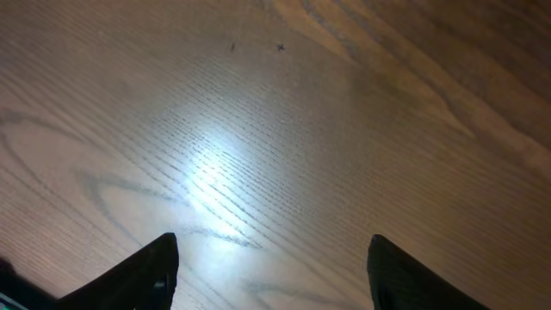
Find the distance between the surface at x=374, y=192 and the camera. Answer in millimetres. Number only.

234

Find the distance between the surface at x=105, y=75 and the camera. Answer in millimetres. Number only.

243

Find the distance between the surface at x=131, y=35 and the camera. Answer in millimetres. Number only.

231

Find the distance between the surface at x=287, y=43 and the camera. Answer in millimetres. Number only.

215

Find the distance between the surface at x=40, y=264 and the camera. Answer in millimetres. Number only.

312

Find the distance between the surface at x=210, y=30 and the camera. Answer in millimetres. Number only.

221

